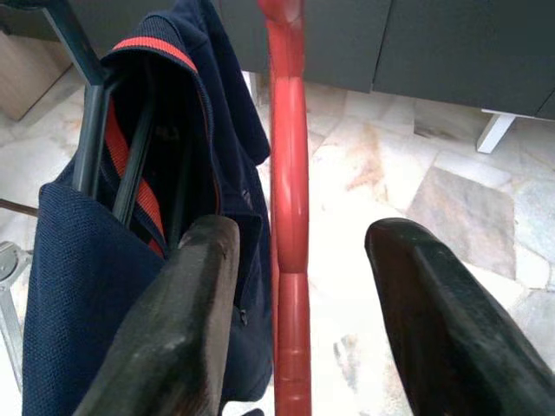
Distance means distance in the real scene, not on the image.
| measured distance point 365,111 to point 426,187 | 0.31 m |
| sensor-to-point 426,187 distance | 0.94 m |
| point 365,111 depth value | 1.08 m |
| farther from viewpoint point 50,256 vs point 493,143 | point 493,143 |
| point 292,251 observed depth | 0.08 m |
